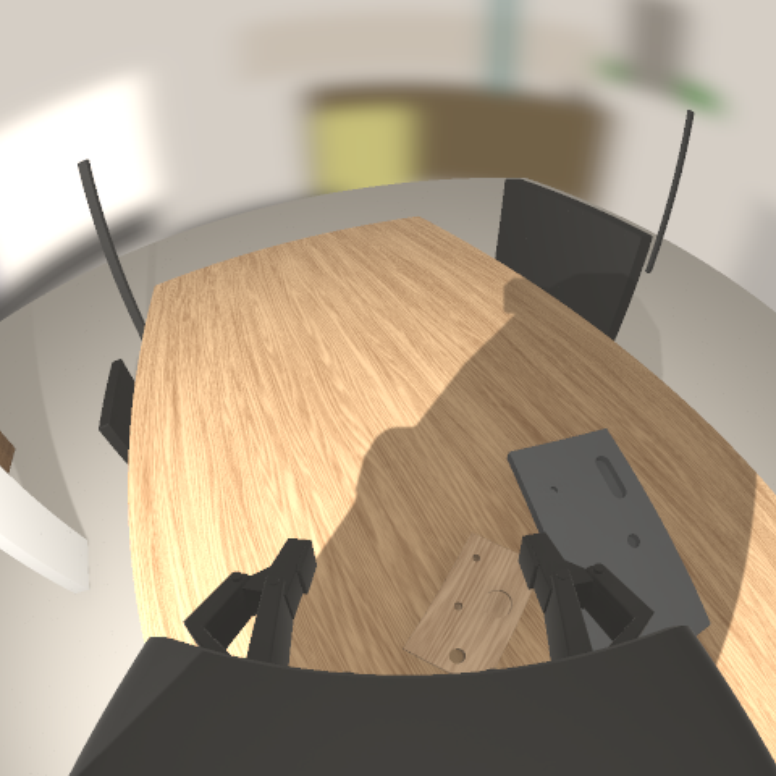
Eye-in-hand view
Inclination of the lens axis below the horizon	45°
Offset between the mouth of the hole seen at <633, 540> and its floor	0.6cm
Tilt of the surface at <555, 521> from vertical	90°
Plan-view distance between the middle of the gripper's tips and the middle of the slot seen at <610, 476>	18.3cm
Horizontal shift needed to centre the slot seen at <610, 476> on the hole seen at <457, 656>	18.5cm
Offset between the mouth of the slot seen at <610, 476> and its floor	0.7cm
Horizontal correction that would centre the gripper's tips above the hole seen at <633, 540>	16.7cm
